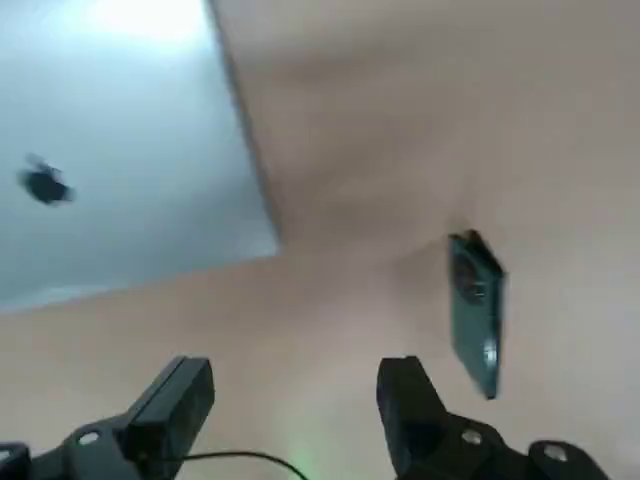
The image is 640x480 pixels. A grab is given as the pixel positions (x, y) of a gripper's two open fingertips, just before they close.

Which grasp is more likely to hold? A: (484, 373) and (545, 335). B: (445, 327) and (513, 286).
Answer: B

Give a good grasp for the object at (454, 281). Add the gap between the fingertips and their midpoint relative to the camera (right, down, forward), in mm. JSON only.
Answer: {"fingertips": [[445, 320], [509, 333]], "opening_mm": 71, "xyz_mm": [144, 77, 358]}

